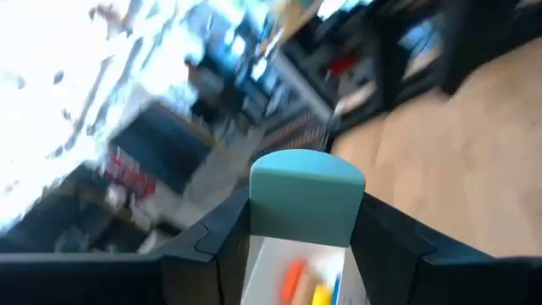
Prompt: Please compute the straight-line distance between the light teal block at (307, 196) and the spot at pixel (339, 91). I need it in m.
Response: 2.62m

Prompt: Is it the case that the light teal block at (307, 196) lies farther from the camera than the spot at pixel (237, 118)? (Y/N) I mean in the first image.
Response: N

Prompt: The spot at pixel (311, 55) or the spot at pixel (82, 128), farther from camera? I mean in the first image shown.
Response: The spot at pixel (82, 128)

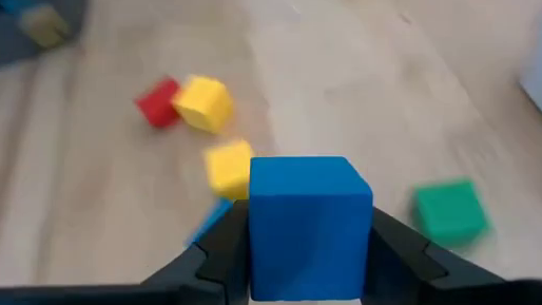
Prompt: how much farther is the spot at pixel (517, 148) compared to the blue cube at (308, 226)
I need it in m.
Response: 0.13m

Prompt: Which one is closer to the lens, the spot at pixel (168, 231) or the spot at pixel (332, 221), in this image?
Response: The spot at pixel (332, 221)

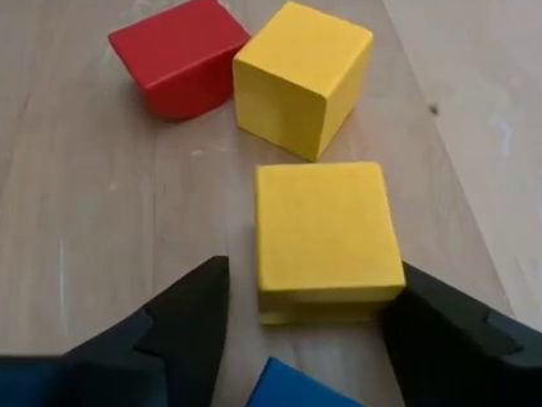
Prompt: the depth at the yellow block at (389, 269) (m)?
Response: 0.08m

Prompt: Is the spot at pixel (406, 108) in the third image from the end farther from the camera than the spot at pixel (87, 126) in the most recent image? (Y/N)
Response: Y

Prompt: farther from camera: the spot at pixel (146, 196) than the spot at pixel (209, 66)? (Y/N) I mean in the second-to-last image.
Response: N

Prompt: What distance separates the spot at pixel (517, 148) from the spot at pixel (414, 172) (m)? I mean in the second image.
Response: 0.07m

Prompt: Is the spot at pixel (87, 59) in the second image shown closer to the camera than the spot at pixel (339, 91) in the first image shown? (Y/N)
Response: Y

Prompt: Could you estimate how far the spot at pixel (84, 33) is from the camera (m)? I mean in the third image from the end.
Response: 3.34m

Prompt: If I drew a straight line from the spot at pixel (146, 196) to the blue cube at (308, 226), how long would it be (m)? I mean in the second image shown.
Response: 0.21m

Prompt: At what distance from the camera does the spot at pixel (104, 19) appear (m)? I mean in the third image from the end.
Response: 3.48m

